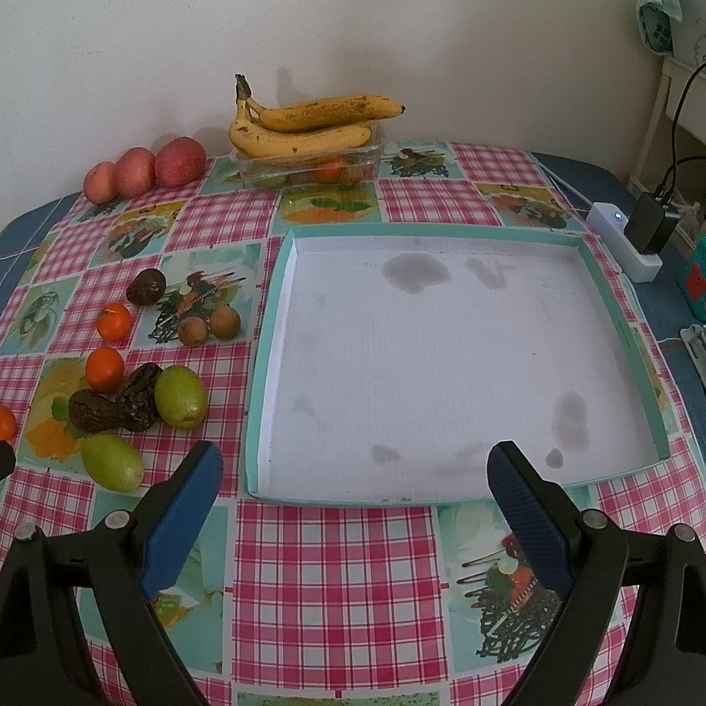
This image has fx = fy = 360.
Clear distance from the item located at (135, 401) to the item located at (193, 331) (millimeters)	28
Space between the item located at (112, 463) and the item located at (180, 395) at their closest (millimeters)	32
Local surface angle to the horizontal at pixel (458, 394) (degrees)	1
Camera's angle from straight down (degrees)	34
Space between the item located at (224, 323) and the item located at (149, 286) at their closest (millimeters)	76
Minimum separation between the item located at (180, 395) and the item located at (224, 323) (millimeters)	45
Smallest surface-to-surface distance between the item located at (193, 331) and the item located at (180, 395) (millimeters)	37
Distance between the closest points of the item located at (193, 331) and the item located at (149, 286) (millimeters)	60
